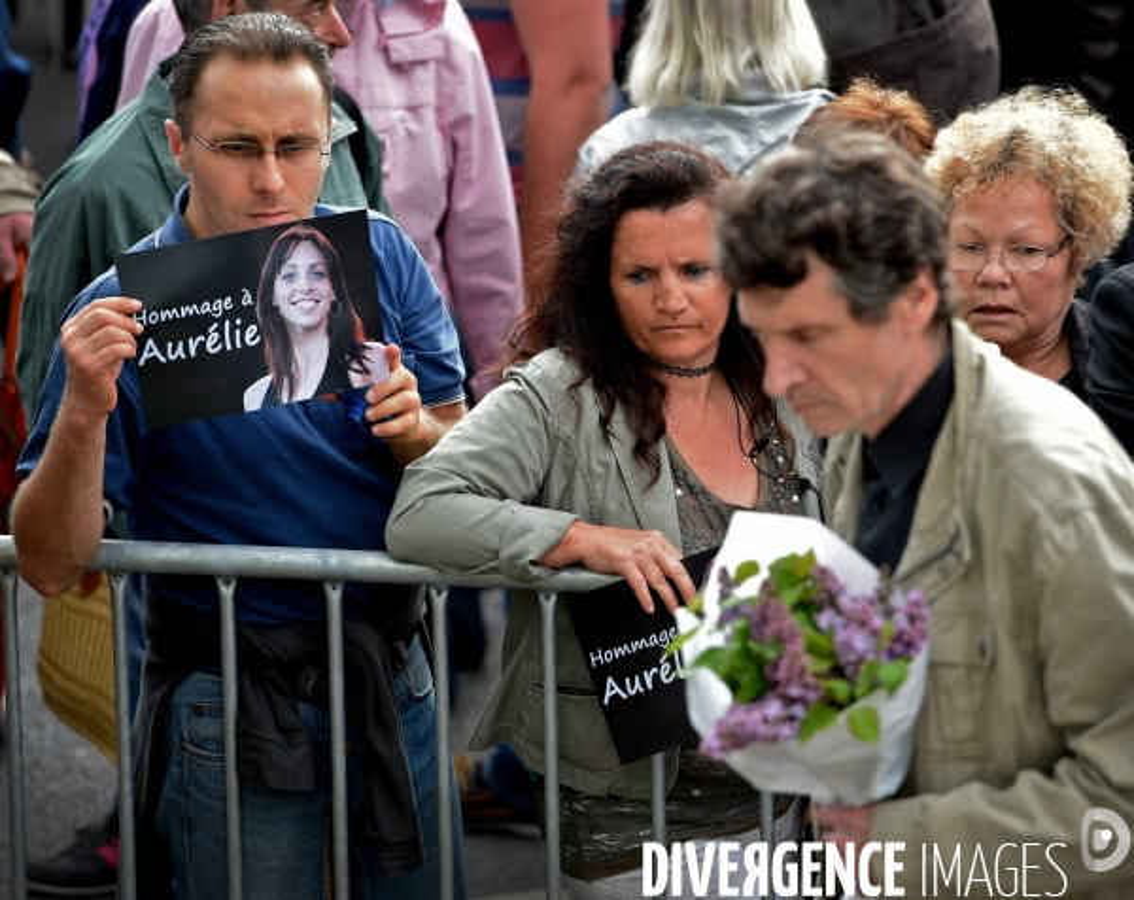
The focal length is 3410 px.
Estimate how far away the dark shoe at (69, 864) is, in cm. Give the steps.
Edge pixels: (28, 863), (117, 863)
Physical size across the line of sight ≈ 25.1 cm
Apparent size = 117 - 28 = 89 px
Depth = focal length · physical size / apparent size = 3410 · 25.1 / 89 = 961.7 cm
